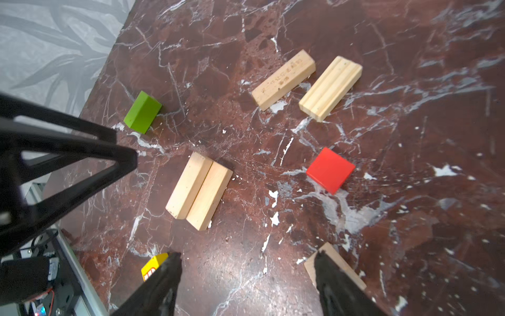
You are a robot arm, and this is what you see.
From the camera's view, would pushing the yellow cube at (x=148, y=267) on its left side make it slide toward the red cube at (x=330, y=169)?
yes
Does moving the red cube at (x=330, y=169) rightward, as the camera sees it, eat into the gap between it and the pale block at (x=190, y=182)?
no
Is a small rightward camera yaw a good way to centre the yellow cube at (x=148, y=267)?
no
